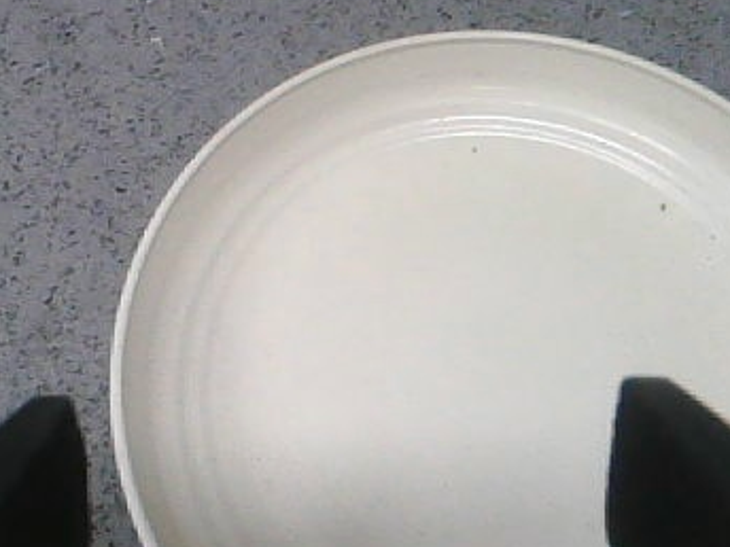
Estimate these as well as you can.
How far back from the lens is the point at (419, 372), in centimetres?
The camera is 28.2 centimetres from the point at (419, 372).
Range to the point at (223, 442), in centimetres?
Roughly 26.9 centimetres.
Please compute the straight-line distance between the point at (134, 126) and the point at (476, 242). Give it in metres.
Looks like 0.112 metres.
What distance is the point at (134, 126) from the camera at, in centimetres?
Roughly 32.3 centimetres from the viewpoint.
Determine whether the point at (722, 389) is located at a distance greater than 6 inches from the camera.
yes
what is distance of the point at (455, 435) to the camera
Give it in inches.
Close to 10.8 inches.
